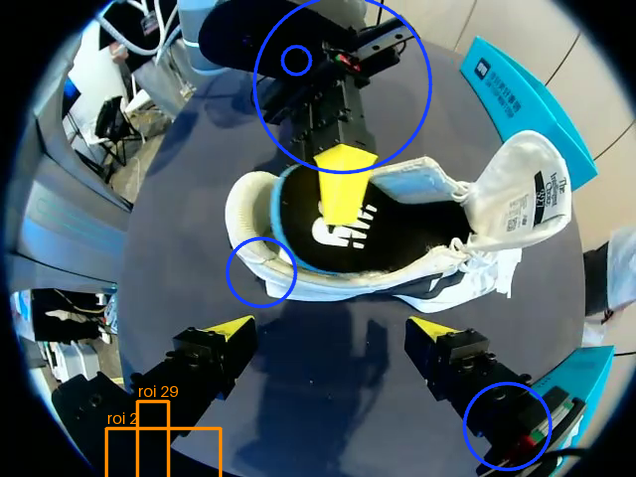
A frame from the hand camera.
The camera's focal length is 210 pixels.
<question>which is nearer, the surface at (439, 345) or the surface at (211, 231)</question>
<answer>the surface at (439, 345)</answer>
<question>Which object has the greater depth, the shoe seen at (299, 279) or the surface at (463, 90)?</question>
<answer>the surface at (463, 90)</answer>
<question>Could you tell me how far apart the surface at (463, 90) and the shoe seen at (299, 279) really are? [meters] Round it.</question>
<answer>0.54 meters</answer>
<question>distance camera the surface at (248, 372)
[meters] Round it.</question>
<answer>0.17 meters</answer>
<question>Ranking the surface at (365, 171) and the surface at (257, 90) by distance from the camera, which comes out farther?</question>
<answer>the surface at (257, 90)</answer>
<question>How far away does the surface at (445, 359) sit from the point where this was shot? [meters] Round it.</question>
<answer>0.06 meters</answer>
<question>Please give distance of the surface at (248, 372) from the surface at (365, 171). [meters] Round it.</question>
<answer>0.21 meters</answer>
